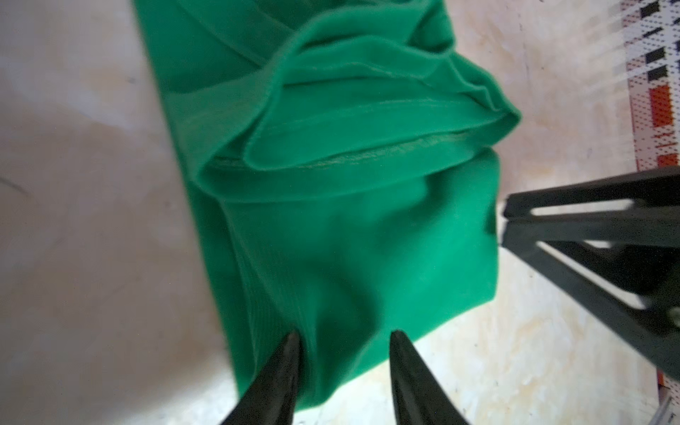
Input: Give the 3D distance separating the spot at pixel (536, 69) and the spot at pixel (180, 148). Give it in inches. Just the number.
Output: 13.5
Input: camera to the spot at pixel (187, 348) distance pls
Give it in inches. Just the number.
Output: 4.0
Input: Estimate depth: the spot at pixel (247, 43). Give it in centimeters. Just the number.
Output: 10.5
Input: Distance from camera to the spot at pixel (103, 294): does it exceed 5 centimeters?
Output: yes
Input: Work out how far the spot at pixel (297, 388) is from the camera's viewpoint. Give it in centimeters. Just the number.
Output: 9.1
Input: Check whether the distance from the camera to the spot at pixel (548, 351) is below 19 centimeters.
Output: no
